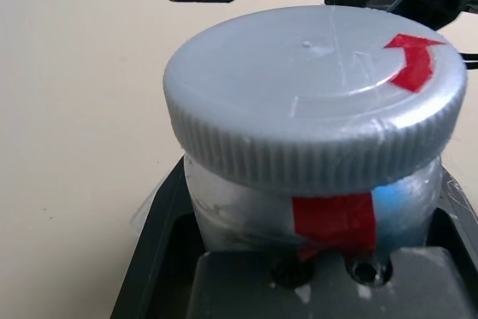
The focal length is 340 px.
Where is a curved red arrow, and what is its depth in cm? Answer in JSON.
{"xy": [416, 73], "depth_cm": 6.4}
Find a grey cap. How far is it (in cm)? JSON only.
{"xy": [299, 101], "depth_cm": 5.8}
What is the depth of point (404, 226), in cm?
6.7
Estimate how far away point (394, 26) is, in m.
0.079
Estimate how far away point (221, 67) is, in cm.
6.8
